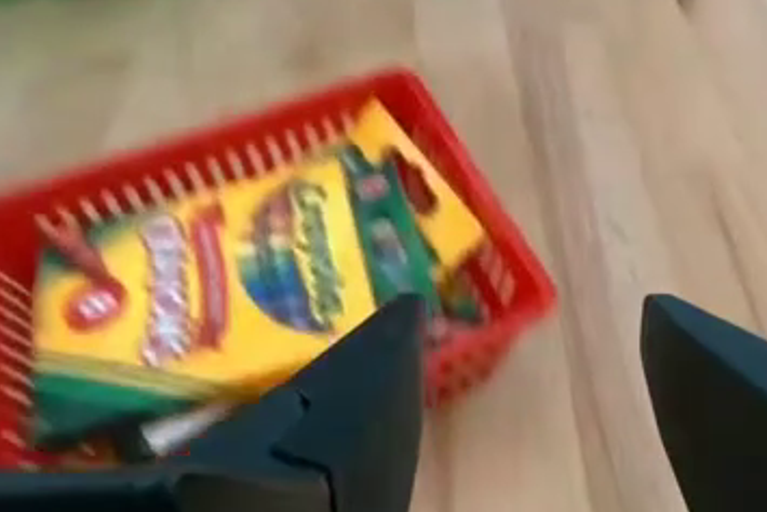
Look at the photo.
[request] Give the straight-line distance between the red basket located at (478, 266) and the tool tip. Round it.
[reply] roughly 0.12 metres
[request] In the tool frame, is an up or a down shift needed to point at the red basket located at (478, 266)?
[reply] down
